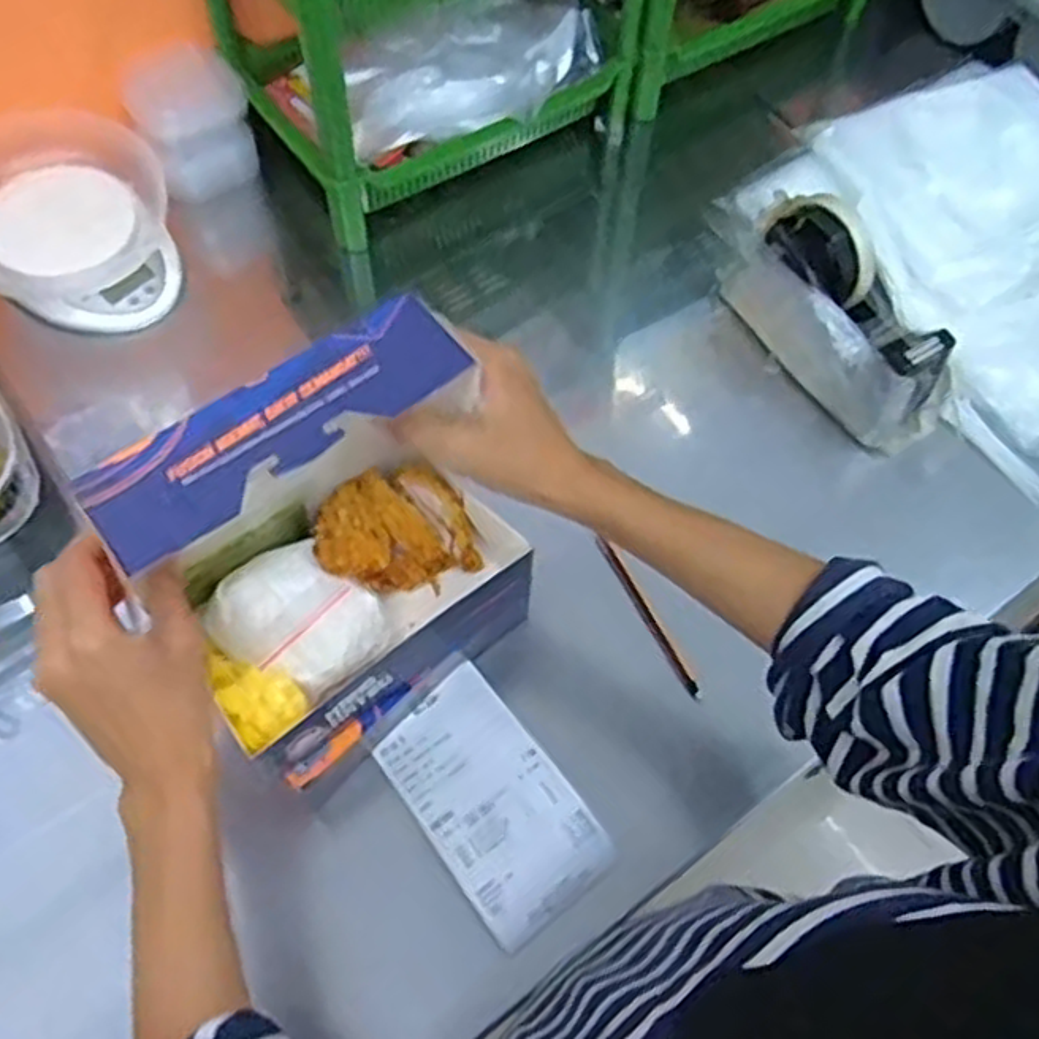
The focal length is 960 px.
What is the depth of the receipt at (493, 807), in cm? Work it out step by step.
Edges: (414, 707), (568, 908)
Real size ≈ 14.2 cm
Size in the image = √((568 − 414)² + (908 − 707)²) = 253 px
Depth = focal length × real size / size in the image = 960 × 14.2 / 253 = 53.9 cm
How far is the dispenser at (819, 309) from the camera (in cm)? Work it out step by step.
Edges: (717, 209), (919, 436)
Real size ≈ 21.5 cm
Size in the image = √((919 − 717)² + (436 − 209)²) = 304 px
Depth = focal length × real size / size in the image = 960 × 21.5 / 304 = 67.9 cm
